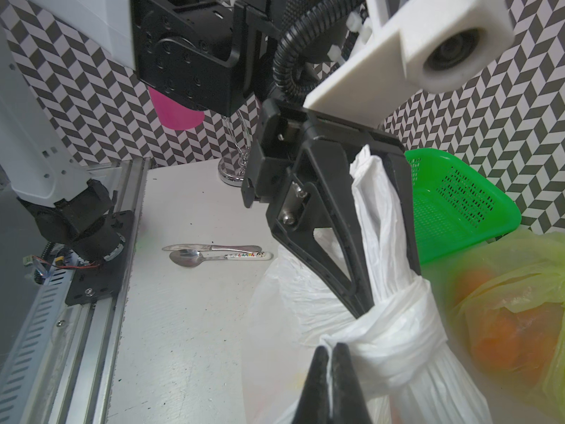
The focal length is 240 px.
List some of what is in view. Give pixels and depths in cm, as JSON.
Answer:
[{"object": "loose knot", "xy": [393, 330], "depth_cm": 8.5}, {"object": "yellow-green bag", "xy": [546, 311], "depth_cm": 23.5}]

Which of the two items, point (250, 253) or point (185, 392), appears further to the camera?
point (250, 253)

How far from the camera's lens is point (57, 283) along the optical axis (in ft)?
1.530

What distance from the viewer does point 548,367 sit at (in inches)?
8.17

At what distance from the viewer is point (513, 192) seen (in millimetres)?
413

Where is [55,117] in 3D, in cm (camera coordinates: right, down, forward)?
(-51.4, -20.2, 64.1)

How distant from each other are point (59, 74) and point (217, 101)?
0.606 m

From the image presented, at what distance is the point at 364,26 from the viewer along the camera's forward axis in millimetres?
105

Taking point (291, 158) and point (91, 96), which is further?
point (91, 96)

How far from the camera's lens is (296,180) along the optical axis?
121 millimetres

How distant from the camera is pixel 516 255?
0.886 feet

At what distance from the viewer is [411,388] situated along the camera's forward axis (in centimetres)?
8.2

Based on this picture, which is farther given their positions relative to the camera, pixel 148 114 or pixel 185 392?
pixel 148 114

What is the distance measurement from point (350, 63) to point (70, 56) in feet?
2.297

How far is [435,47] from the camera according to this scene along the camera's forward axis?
79 millimetres

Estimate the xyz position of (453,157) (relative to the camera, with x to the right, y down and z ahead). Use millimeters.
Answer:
(400, -120, 506)

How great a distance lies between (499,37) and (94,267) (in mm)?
579

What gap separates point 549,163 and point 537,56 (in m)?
0.169
